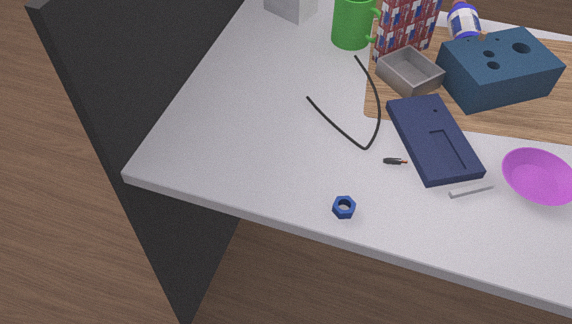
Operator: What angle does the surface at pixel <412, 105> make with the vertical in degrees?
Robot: Approx. 90 degrees
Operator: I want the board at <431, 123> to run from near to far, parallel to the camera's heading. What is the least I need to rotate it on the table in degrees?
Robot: Approx. 13 degrees
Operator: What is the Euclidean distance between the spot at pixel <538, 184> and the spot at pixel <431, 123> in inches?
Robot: Approx. 7.7 inches
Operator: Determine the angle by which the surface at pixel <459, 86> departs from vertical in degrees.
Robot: Approx. 0 degrees
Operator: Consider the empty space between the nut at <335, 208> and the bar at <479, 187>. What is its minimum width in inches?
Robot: Approx. 6.1 inches
